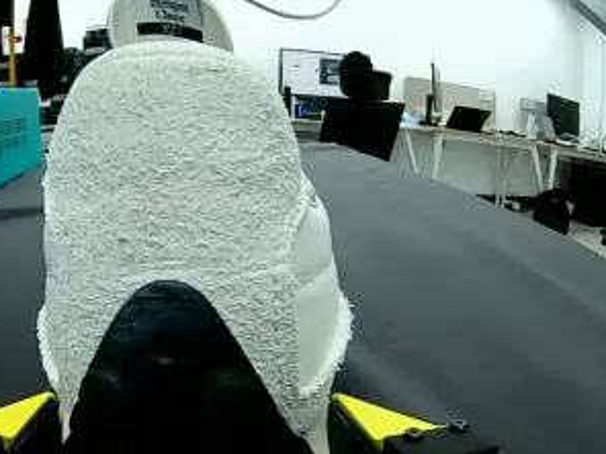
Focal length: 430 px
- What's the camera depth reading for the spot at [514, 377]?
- Estimated at 0.6 ft.
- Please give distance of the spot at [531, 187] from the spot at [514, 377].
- Somewhere around 15.1 ft.
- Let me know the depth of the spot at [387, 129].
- Approximately 7.3 ft.
